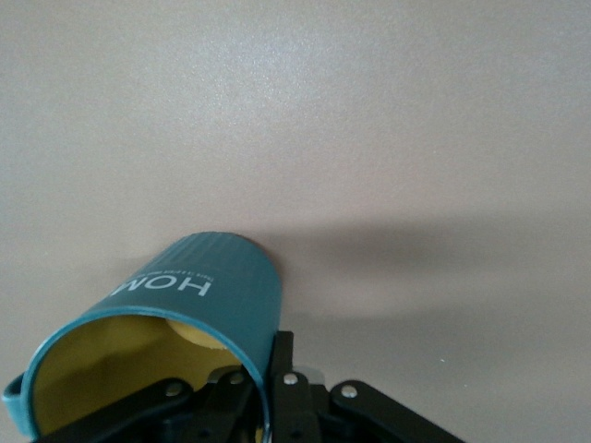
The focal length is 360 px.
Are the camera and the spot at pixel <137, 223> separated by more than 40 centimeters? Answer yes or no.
No.

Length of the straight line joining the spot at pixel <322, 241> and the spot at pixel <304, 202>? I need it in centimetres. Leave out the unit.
2.4

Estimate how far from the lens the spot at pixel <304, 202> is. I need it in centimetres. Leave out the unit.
19.8

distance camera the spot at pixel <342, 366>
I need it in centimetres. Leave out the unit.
21.2

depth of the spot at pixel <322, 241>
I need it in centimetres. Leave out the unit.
20.1

